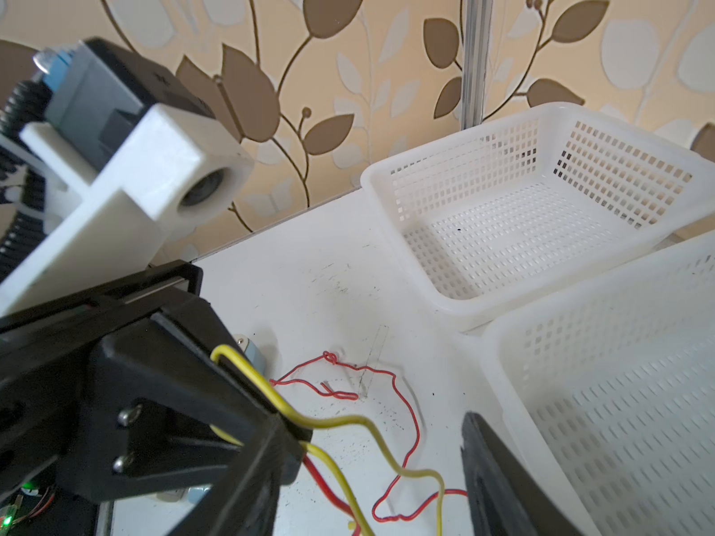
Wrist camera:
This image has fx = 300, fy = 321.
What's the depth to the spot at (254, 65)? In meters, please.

0.465 m

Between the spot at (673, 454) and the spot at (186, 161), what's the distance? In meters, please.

0.388 m

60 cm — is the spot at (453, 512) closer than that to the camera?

yes

